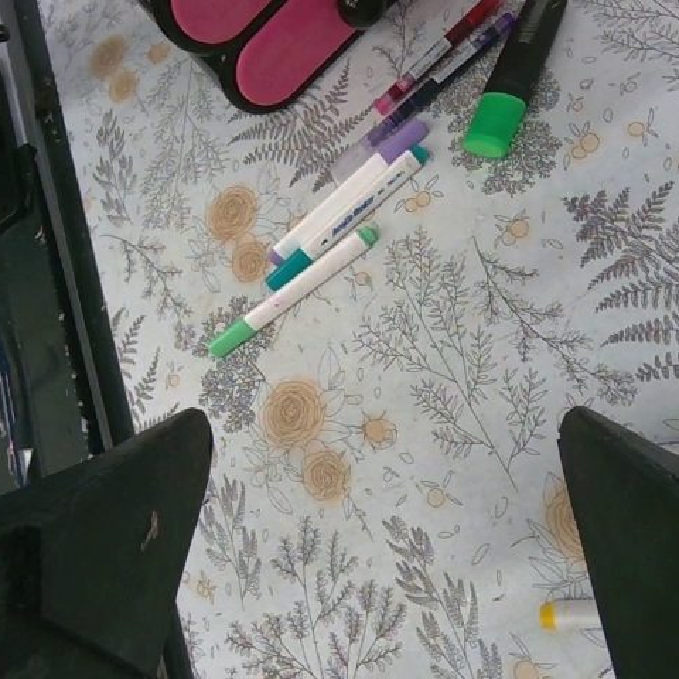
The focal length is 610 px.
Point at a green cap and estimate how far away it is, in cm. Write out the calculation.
Location: (495, 120)
Edge pixels: (482, 154), (506, 95)
Span in the image = √((506 − 482)² + (154 − 95)²) = 64 px
Physical span ≈ 3.5 cm
Distance = focal length × physical span / span in the image = 610 × 3.5 / 64 = 33.4 cm
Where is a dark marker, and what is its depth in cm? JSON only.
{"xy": [529, 43], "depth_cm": 34.3}
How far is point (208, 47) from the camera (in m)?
0.351
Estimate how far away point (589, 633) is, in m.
0.272
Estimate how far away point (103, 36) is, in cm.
51.0
